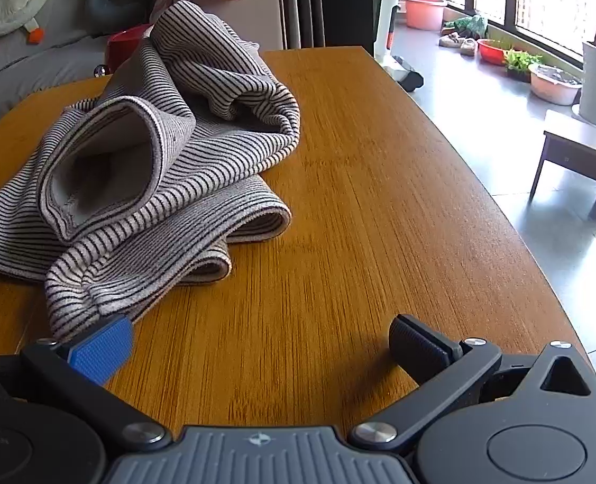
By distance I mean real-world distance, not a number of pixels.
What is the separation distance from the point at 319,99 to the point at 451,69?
7.365 feet

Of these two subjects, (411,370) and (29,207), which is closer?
(411,370)

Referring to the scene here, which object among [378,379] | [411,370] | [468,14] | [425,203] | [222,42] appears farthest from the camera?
[468,14]

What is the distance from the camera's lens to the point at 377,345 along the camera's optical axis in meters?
0.16

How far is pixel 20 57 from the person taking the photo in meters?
1.30

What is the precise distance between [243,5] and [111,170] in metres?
0.85

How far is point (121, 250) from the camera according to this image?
17.2 centimetres

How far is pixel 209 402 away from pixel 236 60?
25.1 cm

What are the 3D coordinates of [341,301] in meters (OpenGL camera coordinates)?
(0.020, -0.027, -0.178)

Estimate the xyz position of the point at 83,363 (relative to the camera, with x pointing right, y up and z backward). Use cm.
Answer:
(-5.8, -3.4, -9.4)

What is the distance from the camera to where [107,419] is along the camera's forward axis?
0.194ft

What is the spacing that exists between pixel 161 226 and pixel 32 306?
90 millimetres

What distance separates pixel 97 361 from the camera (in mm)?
102

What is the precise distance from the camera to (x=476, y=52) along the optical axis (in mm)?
2465

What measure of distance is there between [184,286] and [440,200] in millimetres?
157

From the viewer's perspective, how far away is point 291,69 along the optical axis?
0.45 meters

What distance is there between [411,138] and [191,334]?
0.733 feet

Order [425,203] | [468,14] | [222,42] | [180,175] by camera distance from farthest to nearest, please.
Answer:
[468,14] > [222,42] > [425,203] > [180,175]

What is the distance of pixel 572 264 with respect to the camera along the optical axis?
941 millimetres

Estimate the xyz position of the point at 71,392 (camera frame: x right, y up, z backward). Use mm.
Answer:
(-45, -31, -65)

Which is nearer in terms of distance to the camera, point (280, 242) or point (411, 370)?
point (411, 370)

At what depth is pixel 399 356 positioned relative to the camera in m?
0.13

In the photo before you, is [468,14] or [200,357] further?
[468,14]
